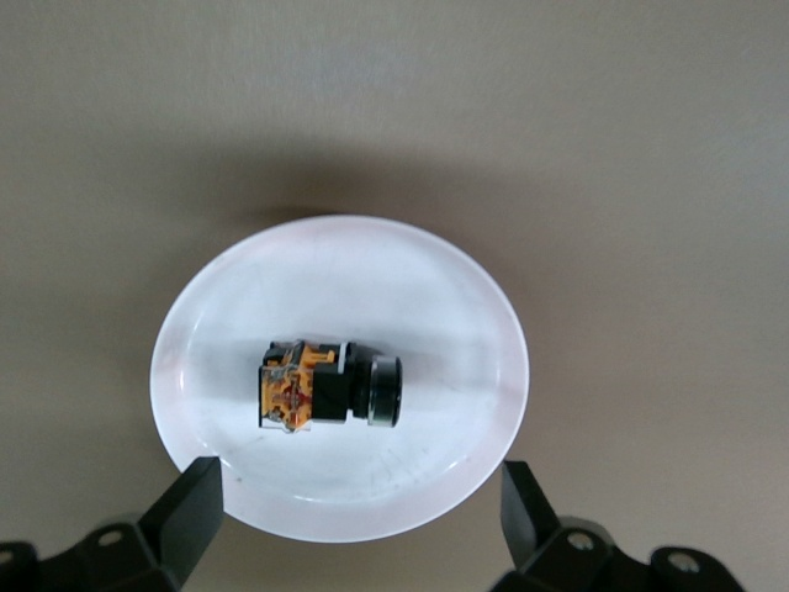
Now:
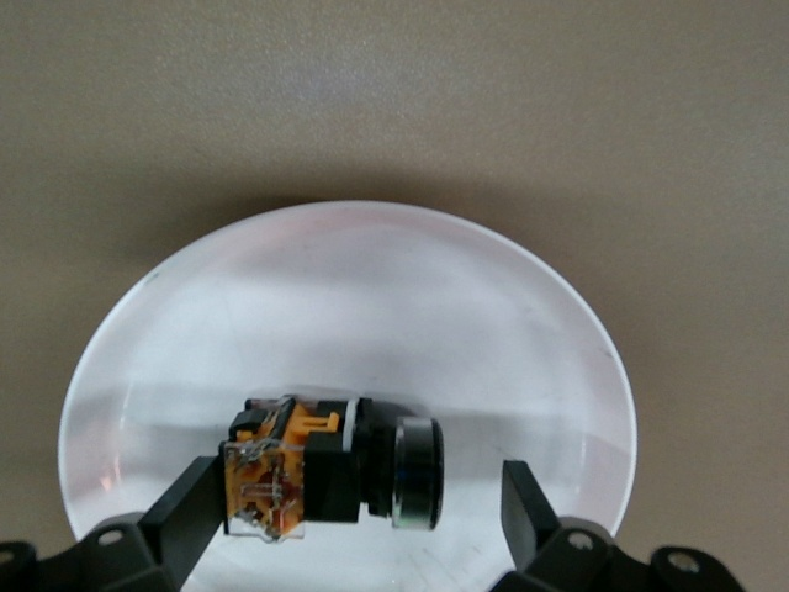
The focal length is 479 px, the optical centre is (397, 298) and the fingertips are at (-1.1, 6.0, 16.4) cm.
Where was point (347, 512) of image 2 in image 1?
[339, 413]
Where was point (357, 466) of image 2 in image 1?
[347, 383]
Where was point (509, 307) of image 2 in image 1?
[449, 284]
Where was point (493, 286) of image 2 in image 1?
[439, 270]
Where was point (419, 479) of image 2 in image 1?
[386, 394]
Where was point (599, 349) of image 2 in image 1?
[507, 316]
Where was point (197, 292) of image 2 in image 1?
[241, 270]
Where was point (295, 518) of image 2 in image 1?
[305, 417]
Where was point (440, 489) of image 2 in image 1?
[399, 400]
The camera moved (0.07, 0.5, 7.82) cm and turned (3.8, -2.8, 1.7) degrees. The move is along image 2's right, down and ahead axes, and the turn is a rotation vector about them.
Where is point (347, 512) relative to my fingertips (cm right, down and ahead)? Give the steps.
Match in image 1: (339, 413)
Lens distortion: small
With the camera's turn undone = (339, 413) rotated by (-3.8, 2.8, -1.7) degrees = (366, 448)
Parallax in y = 448 - 512 = -64 px
Pixels from centre = 448 - 298 = 150 px
Depth = (focal length · move down - pixels from centre · move ahead) / parallax = (479 · 0.5 - 150 · 7.82) / (-64) = (239.5 - 1173) / (-64) = -933.5 / (-64) = 14.6 cm
Right of the camera = (x - centre x) · depth / focal length = (347 - 397) · 14.6 / 479 = -1.5 cm
Down from the camera = (y - centre y) · depth / focal length = (512 - 298) · 14.6 / 479 = 6.5 cm
Offset = (right, down, depth) - fingertips = (-1.5, 6.5, 14.6) - (-1.1, 6.0, 16.4) = (-0.4, 0.5, -1.8) cm
If I closed now, would that point be between the fingertips? yes
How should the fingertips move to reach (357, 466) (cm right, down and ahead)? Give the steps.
Match in image 1: (347, 383)
Lens distortion: small
With the camera's turn undone = (347, 383) rotated by (-3.8, 2.8, -1.7) degrees = (373, 417)
Parallax in y = 417 - 466 = -49 px
Pixels from centre = 417 - 298 = 119 px
Depth = (focal length · move down - pixels from centre · move ahead) / parallax = (479 · 0.5 - 119 · 7.82) / (-49) = (239.5 - 930.58) / (-49) = -691.08 / (-49) = 14.1 cm
Right of the camera = (x - centre x) · depth / focal length = (357 - 397) · 14.1 / 479 = -1.2 cm
Down from the camera = (y - centre y) · depth / focal length = (466 - 298) · 14.1 / 479 = 4.9 cm
Offset = (right, down, depth) - fingertips = (-1.2, 4.9, 14.1) - (-1.1, 6.0, 16.4) = (-0.1, -1.1, -2.3) cm
If I closed now, would that point be between the fingertips? maybe
